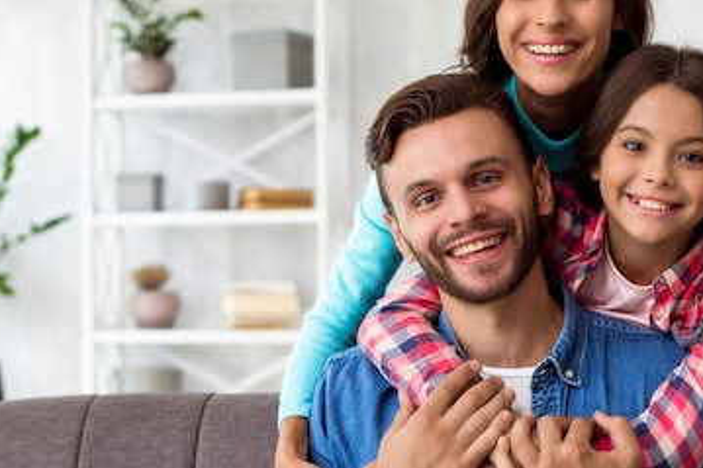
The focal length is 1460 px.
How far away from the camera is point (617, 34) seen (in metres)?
2.11

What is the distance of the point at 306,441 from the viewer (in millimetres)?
1852

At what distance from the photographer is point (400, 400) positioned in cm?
176

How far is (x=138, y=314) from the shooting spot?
5.06 m

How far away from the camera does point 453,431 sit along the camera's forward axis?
1.64 metres

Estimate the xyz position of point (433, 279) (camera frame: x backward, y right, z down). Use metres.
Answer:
(-1.79, 0.10, 0.06)

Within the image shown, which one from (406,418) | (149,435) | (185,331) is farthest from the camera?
(185,331)

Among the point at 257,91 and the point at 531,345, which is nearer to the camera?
the point at 531,345

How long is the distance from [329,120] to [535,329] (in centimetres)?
347

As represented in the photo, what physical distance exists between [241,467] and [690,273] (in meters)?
0.65

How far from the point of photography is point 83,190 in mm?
5096

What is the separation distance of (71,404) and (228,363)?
3.21 m

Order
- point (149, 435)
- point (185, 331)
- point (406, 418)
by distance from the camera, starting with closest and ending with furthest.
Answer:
point (406, 418) → point (149, 435) → point (185, 331)

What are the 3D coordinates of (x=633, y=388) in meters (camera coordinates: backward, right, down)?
(-1.76, 0.34, 0.19)

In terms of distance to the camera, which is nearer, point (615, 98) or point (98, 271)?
point (615, 98)

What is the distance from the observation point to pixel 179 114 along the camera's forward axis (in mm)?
5340

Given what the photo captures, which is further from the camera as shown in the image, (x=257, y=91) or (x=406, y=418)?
(x=257, y=91)

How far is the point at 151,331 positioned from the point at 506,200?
3395mm

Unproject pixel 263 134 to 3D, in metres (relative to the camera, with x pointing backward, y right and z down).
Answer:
(-5.31, -0.32, -0.36)

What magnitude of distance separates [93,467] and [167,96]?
3.08 m

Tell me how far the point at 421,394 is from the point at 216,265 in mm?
3673

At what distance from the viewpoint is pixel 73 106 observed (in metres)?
5.44

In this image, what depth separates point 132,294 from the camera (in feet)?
17.2
